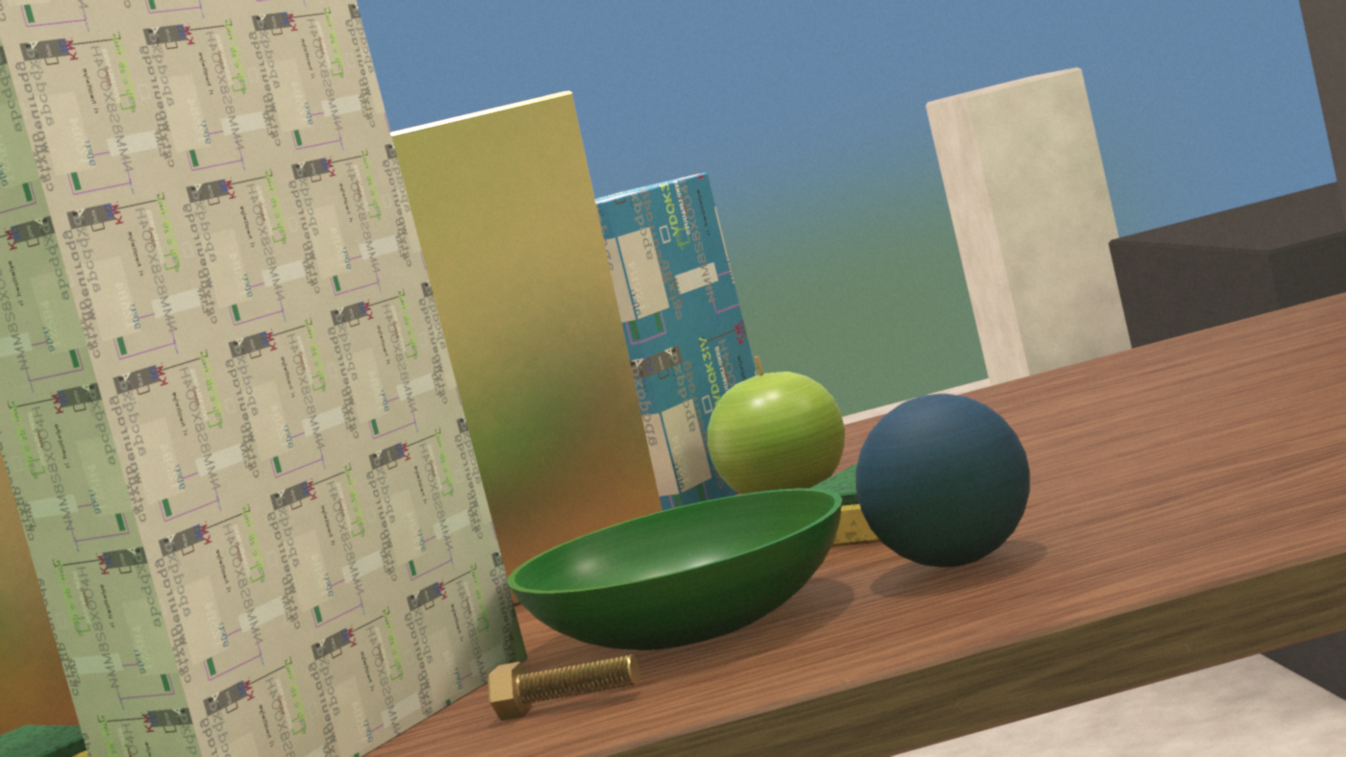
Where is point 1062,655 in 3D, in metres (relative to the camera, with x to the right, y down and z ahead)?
(0.137, 0.097, 0.748)

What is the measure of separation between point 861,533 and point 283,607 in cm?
28.8

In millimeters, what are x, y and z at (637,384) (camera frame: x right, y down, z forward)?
(-18, 3, 1118)

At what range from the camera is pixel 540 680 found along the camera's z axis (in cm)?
80.0

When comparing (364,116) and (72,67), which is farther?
(364,116)

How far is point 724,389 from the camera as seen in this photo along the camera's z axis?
116.6cm

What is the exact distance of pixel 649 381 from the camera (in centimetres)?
111.3

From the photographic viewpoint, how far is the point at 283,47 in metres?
0.822

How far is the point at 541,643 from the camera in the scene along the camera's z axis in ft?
3.016

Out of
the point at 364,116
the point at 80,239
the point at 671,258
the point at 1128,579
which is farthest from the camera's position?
the point at 671,258

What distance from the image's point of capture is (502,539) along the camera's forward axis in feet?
3.290

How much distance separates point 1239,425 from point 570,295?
32.4 centimetres

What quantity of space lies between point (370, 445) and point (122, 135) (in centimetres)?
15.9

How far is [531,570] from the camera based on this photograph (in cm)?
90.2

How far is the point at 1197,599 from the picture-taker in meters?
0.752

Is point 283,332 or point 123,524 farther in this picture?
point 283,332

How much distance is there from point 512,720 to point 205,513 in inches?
5.57
